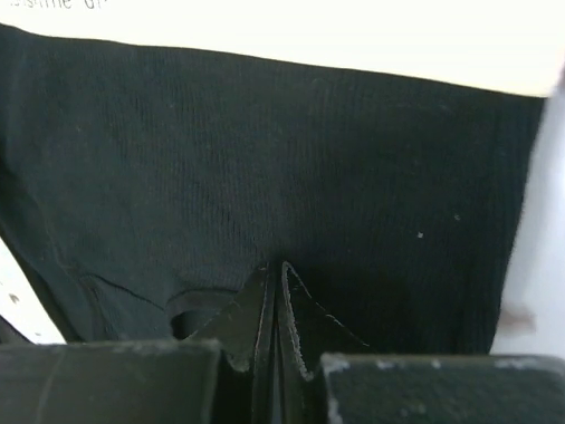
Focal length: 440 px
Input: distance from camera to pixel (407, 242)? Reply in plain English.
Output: The depth of pixel (407, 242) is 4.6 in.
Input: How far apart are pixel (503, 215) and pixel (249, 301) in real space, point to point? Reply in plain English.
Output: The distance of pixel (503, 215) from pixel (249, 301) is about 2.4 in.
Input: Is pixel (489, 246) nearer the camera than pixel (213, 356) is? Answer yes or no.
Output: no
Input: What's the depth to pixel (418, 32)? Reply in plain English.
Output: The z-distance from the camera to pixel (418, 32) is 3.7 in.
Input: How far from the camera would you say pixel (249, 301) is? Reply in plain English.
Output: The image puts pixel (249, 301) at a depth of 4.1 in.
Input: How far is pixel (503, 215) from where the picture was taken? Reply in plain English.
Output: From the viewpoint of this photo, pixel (503, 215) is 3.9 in away.
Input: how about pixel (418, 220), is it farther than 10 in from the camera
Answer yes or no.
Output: no
